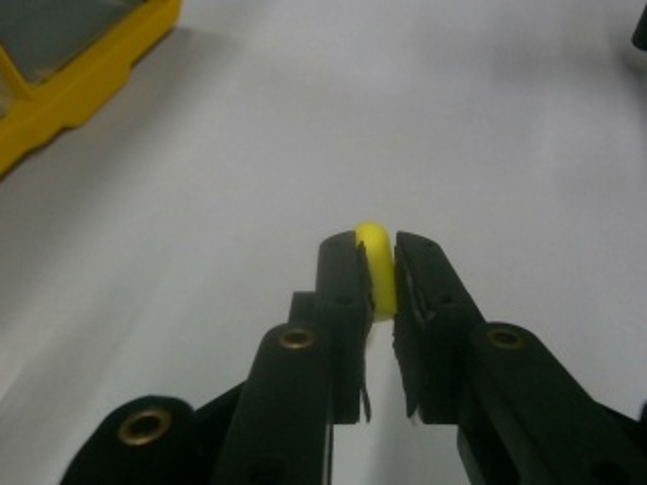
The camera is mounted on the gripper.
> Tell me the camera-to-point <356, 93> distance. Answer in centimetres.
28.5 centimeters
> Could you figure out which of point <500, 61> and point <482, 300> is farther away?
point <500, 61>
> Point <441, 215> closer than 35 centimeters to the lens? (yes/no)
yes
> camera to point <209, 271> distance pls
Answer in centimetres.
20.7 centimeters
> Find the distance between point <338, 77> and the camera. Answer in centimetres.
29.5 centimeters
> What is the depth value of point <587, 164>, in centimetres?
24.9 centimeters
